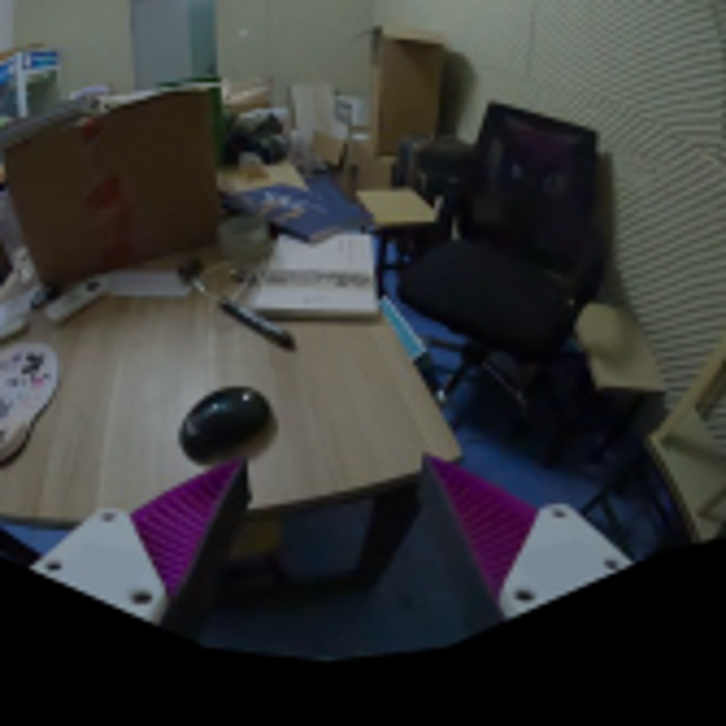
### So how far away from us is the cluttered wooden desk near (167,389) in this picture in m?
Maybe 0.423 meters.

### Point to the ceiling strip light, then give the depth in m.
I can't answer that: there isn't a ceiling strip light in the photo.

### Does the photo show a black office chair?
yes

